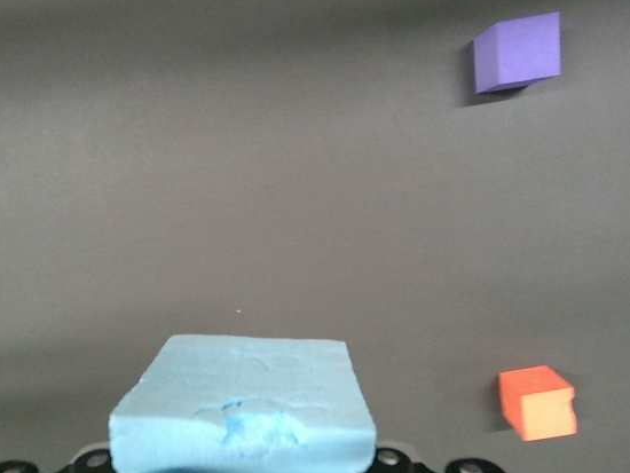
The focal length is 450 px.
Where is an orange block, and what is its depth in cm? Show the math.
Location: (536, 402)
Edge pixels: (500, 408), (574, 397)
Span in the image = sqrt((574 - 500)^2 + (408 - 397)^2) = 75 px
True span ≈ 8.7 cm
Distance = focal length * true span / span in the image = 450 * 8.7 / 75 = 52.2 cm
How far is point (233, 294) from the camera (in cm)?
57.5
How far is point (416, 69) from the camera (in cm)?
50.7
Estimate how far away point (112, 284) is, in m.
0.579
